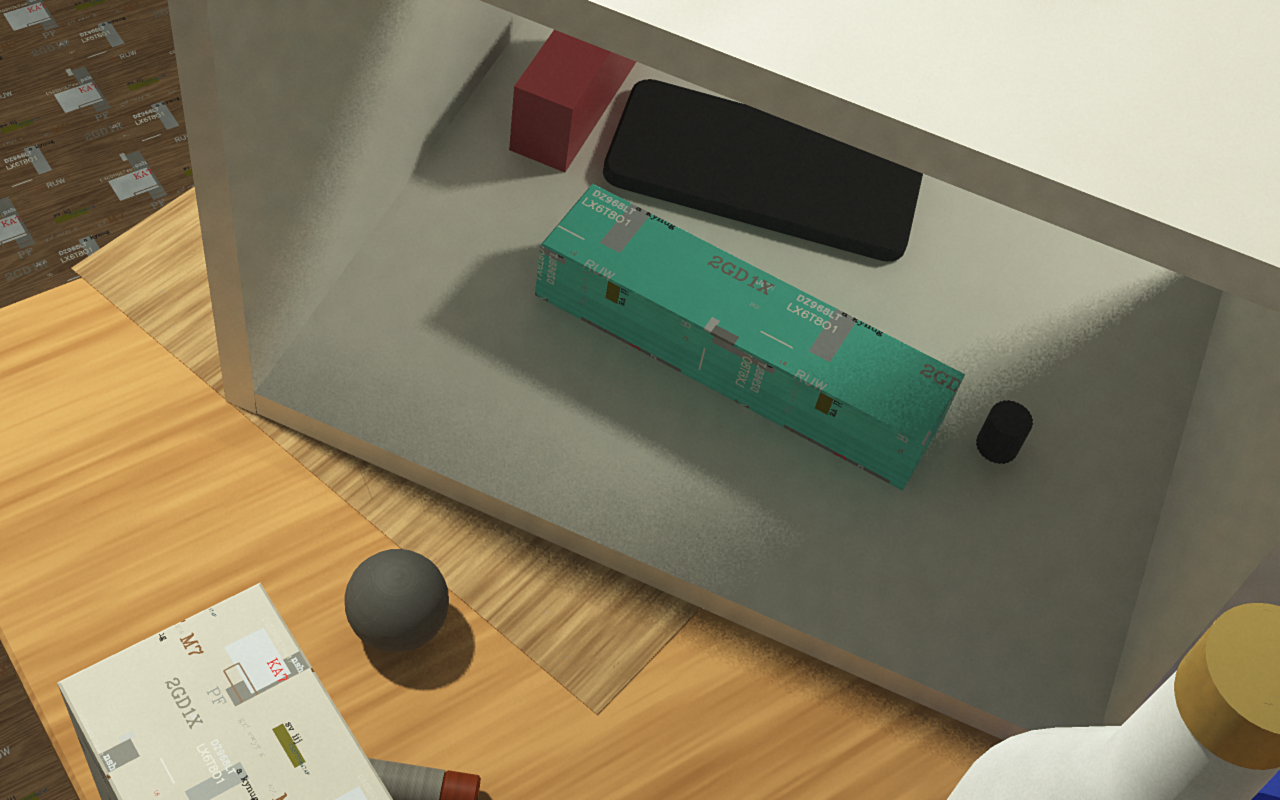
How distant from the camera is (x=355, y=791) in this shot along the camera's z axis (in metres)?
0.414

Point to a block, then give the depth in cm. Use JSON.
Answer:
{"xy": [563, 98], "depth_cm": 75.2}

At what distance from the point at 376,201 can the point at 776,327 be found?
0.617ft

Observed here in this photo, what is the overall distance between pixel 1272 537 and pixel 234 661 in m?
0.313

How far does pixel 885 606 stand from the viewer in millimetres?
667

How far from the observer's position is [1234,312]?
736 millimetres

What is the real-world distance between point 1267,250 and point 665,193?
14.92 inches

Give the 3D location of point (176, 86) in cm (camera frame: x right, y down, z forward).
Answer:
(-57.1, -38.6, 204.5)

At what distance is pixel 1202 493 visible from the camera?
0.643 metres

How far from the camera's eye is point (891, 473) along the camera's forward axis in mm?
695

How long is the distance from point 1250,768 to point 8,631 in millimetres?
467

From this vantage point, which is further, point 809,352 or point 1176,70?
point 809,352

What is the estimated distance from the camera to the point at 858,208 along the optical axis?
78.0 cm

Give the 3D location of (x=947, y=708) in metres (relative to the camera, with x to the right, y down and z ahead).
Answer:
(0.121, 0.122, 0.655)

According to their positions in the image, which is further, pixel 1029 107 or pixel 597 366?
pixel 597 366

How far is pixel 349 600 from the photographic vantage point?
0.626 metres

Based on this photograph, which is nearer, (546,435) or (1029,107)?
(1029,107)

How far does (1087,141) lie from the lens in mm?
446

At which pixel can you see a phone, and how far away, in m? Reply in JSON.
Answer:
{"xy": [760, 171], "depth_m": 0.786}
